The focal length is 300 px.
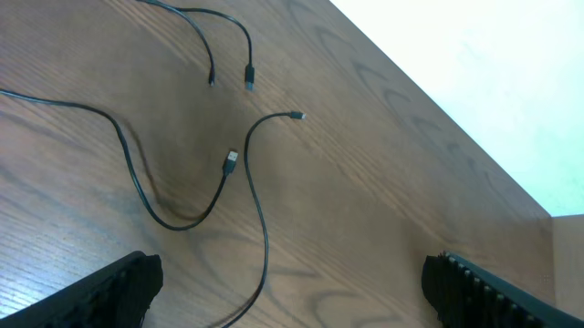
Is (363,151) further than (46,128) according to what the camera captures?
Yes

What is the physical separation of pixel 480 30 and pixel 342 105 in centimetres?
31.7

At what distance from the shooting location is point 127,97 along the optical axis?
38.4cm

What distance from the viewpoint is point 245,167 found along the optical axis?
448 millimetres

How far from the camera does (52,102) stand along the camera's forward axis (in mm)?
340

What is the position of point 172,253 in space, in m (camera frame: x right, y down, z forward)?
(-0.153, 0.112, 0.369)

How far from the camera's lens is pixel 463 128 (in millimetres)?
806

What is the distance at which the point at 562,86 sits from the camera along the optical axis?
24.45 inches

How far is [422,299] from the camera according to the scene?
1.881 ft

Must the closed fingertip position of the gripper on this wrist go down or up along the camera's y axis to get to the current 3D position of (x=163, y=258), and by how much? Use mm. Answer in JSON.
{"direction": "down", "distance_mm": 82}

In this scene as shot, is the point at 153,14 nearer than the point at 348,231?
Yes

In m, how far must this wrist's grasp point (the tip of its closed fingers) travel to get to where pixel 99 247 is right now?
0.328

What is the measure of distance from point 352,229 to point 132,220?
34.7 cm

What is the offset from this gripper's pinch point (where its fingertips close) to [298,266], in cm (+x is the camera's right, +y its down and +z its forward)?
(0.8, 12.3, 36.0)

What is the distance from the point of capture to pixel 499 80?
657mm

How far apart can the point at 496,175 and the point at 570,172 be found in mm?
180

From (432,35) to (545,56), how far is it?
219mm

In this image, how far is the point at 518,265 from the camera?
789 millimetres

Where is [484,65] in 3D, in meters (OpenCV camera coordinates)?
(0.416, -0.217, 0.642)

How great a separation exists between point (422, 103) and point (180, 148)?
59.0 centimetres

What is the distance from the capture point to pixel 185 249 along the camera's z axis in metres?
0.378

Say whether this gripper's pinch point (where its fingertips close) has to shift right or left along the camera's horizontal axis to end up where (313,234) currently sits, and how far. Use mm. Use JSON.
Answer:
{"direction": "right", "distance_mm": 32}

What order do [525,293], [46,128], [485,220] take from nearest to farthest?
[525,293], [46,128], [485,220]

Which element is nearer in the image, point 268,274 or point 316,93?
point 268,274

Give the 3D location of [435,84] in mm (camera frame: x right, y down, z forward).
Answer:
(347, -197, 723)

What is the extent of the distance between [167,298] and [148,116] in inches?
9.17

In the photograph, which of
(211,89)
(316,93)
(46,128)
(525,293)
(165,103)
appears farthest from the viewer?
(316,93)
